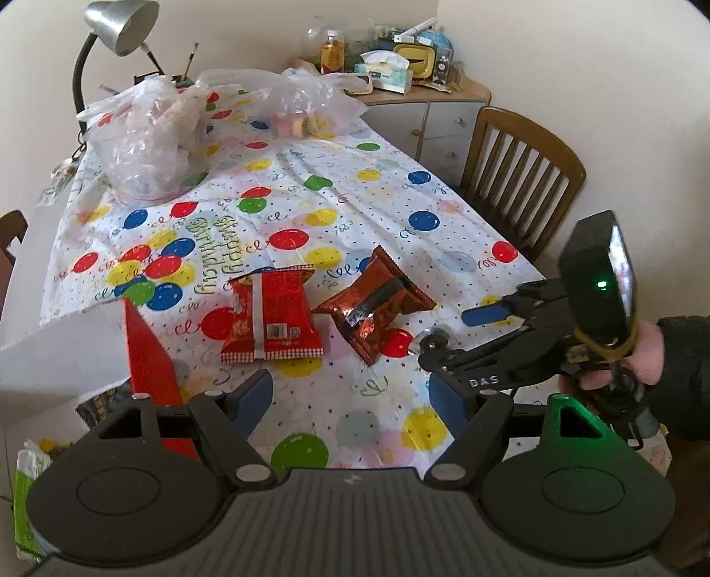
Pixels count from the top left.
Where in the image do you see a red bag, and how far from the camera (in inches)? Don't guess: give "not visible" if it isn't shown.

(273, 314), 13 in

Checking: how far is the point at (210, 316) from the cluttered cabinet near (422, 106)? (in inches) A rough figure will do. Don't guess: give "not visible" if it isn't shown.

34 in

Of the point at (614, 280) and the wooden chair near (519, 177), which sits deeper in the scene? Don't guess: give "not visible" if it isn't shown.

the wooden chair near (519, 177)

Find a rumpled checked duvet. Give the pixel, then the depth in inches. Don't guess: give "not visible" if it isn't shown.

not visible

what is distance of the crinkled brown-red foil bag near (377, 305) to the camera
(in inches) A rough figure will do. Don't guess: give "not visible" if it isn't shown.

12 in

